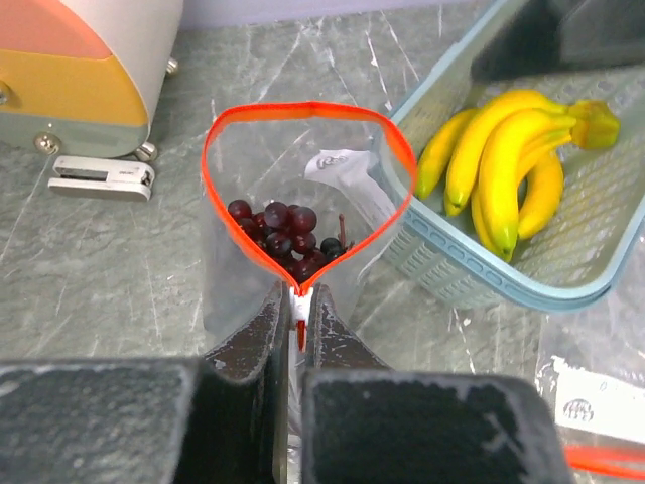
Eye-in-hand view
> distance from camera to pixel (409, 210)? Round it. Don't use digits.
eleven inches
> Quick one: depth of pixel (617, 291)? Round it. Don't use digits.
eighteen inches
> Okay, pixel (586, 89) versus pixel (212, 21): which one's closer to the camera?
pixel (586, 89)
> Which lies at the greater depth: pixel (540, 115) or pixel (331, 73)?
pixel (331, 73)
> Quick one: depth of pixel (198, 101)? Round it. Don't use digits.
nineteen inches
